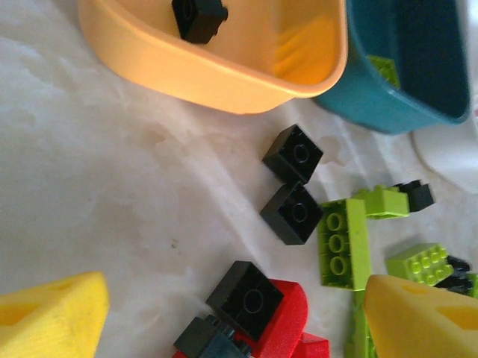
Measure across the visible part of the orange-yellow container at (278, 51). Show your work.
True size ≈ 14.7 cm
Opposite edges: (98, 56), (346, 56)
Size in pixels = 346 − 98 = 248 px
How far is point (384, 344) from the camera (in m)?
0.083
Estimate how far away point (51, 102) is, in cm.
15.9
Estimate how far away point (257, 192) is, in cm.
21.2
